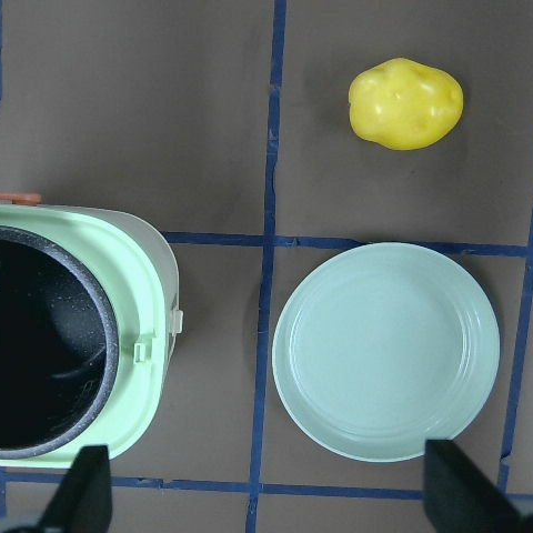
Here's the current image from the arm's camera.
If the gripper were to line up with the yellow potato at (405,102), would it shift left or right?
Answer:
Right.
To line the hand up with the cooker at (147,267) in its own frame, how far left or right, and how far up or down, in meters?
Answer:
Left: 0.059 m / up: 0.043 m.
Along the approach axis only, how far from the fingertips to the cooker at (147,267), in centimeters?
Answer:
14.8 cm.
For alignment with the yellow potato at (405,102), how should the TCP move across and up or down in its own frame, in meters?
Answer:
Right: 0.126 m / up: 0.161 m.
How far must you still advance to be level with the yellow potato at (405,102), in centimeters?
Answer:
26.1 cm.
